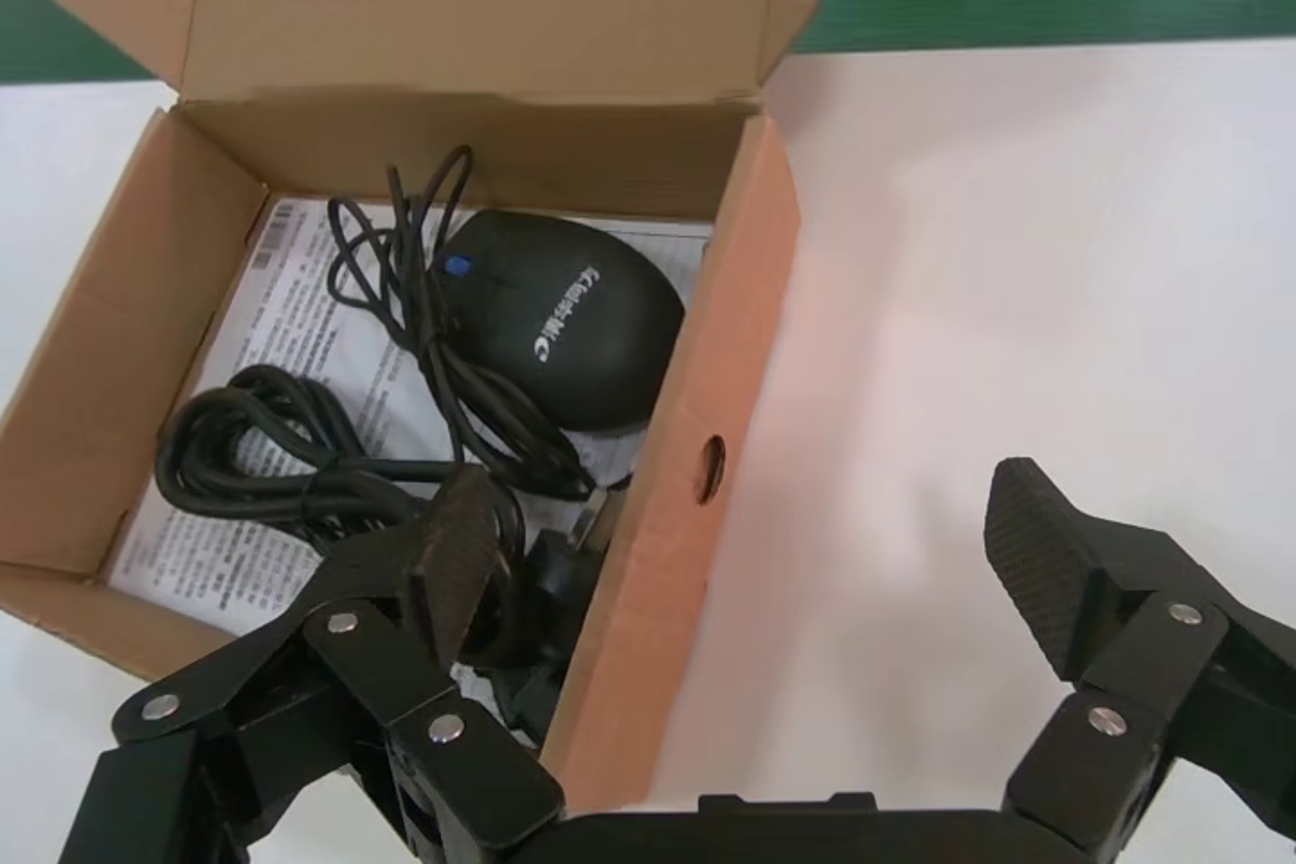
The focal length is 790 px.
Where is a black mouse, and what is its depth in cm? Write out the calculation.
Position in the image: (562, 301)
Endpoints: (510, 381), (614, 238)
Size in pixels = sqrt((614 - 510)**2 + (381 - 238)**2) = 177 px
Physical size ~ 5.1 cm
Distance from the camera = focal length * physical size / size in pixels = 790 * 5.1 / 177 = 22.8 cm
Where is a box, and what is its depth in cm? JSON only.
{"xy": [594, 90], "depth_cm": 20.9}
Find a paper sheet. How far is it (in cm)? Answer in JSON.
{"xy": [224, 571], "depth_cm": 27.3}
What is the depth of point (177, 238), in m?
0.291
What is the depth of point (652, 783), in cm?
21.0
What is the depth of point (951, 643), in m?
0.196
